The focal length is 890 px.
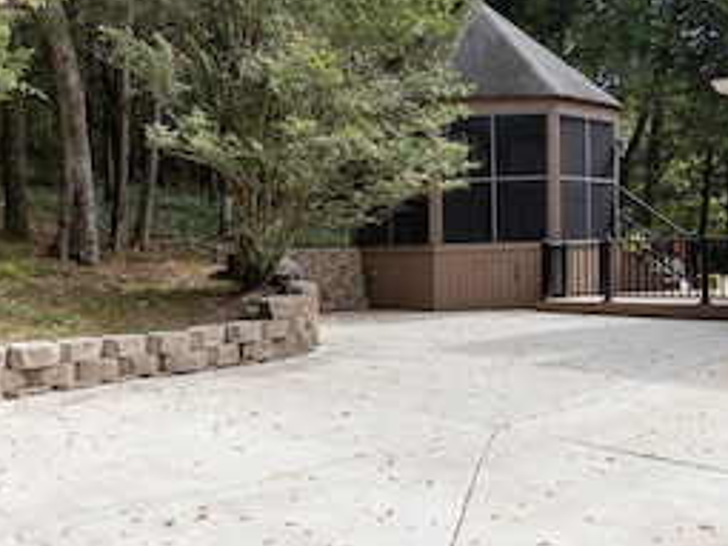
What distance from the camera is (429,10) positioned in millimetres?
9193

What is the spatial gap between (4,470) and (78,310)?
418 centimetres

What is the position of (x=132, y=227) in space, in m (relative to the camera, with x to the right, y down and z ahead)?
(-3.63, -0.75, 13.94)

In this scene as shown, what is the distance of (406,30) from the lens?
8.92 meters

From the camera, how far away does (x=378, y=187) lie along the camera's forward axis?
29.1 ft

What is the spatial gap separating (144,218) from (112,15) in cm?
308

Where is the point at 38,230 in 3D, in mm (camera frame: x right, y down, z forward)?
(-4462, -617, 12164)

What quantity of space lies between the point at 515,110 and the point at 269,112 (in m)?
4.30

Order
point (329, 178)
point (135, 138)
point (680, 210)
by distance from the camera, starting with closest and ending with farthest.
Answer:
point (329, 178) → point (135, 138) → point (680, 210)

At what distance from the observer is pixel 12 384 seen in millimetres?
6273

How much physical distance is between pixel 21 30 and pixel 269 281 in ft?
17.4

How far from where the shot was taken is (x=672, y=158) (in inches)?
912

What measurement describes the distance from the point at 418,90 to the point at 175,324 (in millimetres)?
3382

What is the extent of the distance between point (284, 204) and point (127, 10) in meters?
3.58

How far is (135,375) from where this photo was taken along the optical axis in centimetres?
699

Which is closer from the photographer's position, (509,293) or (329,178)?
(329,178)

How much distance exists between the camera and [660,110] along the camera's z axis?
66.8 ft

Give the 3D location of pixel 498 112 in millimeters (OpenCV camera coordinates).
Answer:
(1814, -2186, 11883)

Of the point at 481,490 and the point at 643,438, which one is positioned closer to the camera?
the point at 481,490

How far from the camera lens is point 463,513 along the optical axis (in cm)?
374

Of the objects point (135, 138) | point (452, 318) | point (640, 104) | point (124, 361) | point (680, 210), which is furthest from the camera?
point (680, 210)

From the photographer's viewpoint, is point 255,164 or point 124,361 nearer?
point 124,361

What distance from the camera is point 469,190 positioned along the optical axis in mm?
11956
